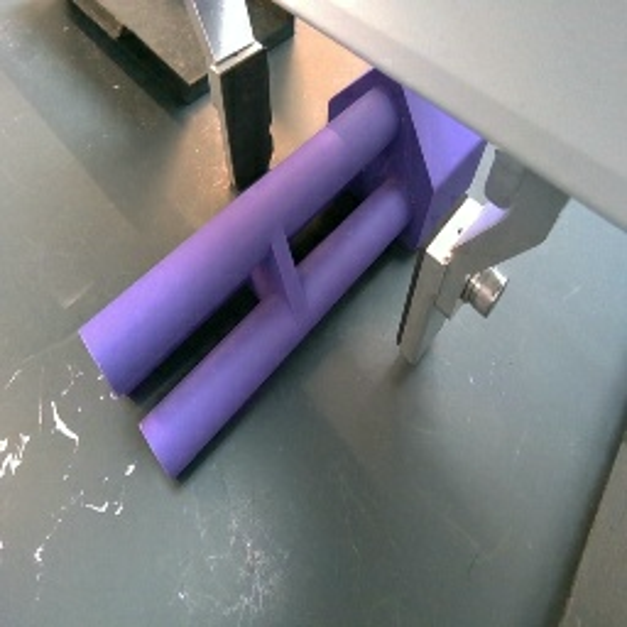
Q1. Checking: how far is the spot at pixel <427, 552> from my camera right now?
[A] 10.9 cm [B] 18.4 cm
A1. [A] 10.9 cm

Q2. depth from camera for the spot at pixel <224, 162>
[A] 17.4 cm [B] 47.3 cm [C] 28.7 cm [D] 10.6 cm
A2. [A] 17.4 cm

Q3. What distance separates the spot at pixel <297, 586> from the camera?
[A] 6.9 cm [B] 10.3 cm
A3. [B] 10.3 cm

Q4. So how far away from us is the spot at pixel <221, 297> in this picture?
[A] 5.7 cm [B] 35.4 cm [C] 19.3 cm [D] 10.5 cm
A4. [D] 10.5 cm

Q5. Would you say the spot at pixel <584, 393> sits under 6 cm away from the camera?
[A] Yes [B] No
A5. [B] No

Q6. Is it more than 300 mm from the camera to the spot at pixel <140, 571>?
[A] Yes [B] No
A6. [B] No

